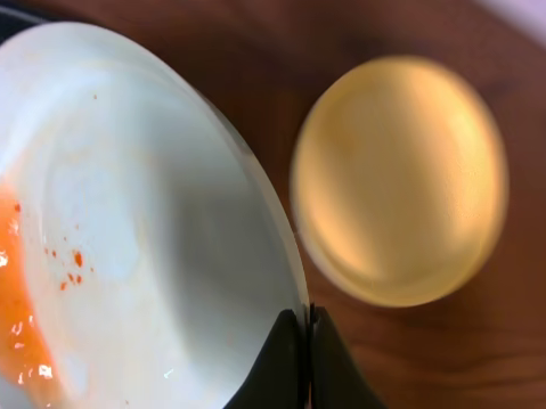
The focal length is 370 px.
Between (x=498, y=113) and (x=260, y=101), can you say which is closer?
(x=260, y=101)

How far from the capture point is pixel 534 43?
34.7 cm

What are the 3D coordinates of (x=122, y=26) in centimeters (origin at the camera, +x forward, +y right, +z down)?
(24.4, -9.7, -11.6)

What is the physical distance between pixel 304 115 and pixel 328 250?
0.10 m

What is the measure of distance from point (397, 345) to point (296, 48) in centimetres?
24.9

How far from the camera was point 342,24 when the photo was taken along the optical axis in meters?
0.29

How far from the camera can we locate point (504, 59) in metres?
0.34

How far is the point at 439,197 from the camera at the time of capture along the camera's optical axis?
0.30 metres

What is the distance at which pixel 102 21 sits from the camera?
24.1 centimetres

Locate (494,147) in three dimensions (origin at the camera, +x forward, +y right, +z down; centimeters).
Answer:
(30.0, 18.7, -4.8)

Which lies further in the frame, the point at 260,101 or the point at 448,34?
the point at 448,34

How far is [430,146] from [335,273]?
0.13 m

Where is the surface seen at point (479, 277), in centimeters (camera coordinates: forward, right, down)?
(32.3, 18.7, 6.6)

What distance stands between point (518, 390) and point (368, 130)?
28.5cm

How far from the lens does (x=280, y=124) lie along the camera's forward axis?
0.896 ft

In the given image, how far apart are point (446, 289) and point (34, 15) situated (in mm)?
345

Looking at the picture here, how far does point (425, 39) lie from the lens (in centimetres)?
31.1

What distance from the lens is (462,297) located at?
31.7 cm

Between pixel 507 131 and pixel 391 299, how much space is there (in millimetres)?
201

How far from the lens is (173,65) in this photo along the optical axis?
0.830ft
